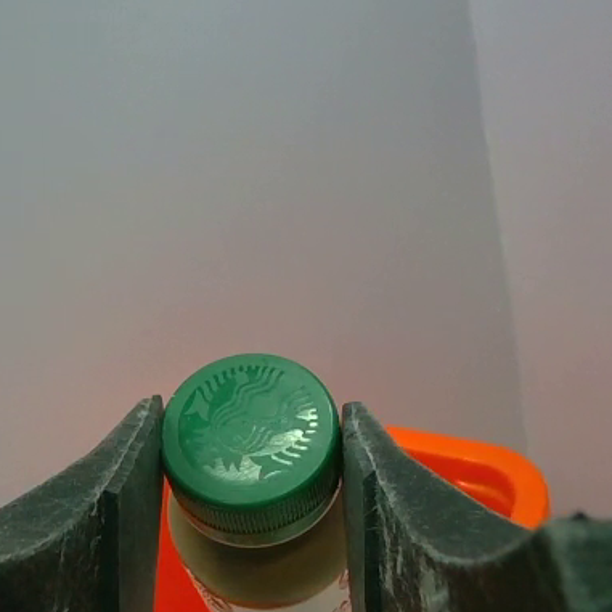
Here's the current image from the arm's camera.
[request] Tell me how far into the scene the green cap sits, measured from the camera. Reply in plain English.
[reply] Close to 133 millimetres.
[request] I'm curious how wide the green cap is. Reply in plain English.
[reply] My estimate is 36 millimetres.
